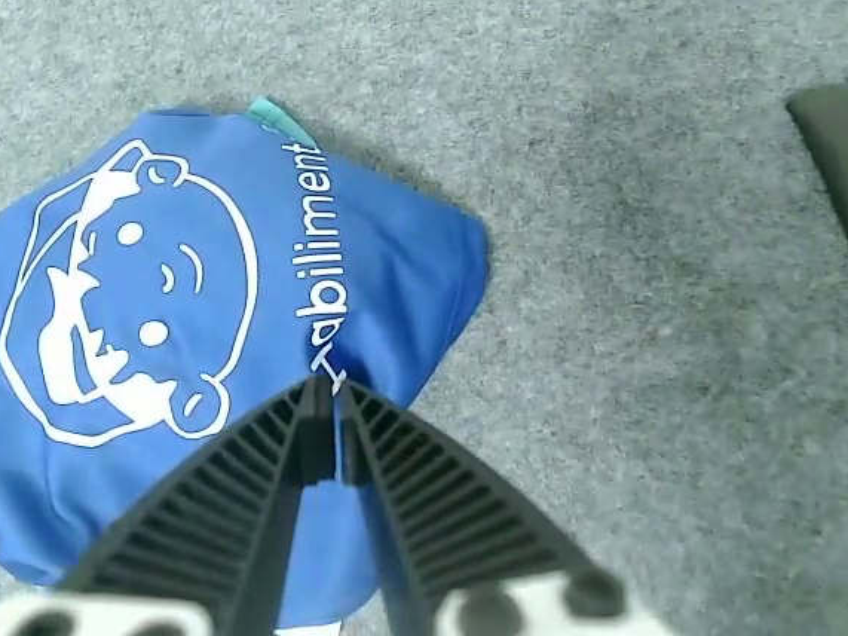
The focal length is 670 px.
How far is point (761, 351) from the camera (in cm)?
28.1
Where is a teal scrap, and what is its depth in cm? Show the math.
Position in the image: (272, 112)
Edges: (252, 102), (312, 138)
Size in pixels = sqrt((312 - 252)^2 + (138 - 102)^2) = 70 px
Real size: about 3.7 cm
Distance from the camera = focal length * real size / size in pixels = 670 * 3.7 / 70 = 35.4 cm
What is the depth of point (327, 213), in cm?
27.3
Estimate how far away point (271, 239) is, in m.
0.266
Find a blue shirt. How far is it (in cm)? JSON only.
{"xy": [125, 323], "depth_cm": 27.7}
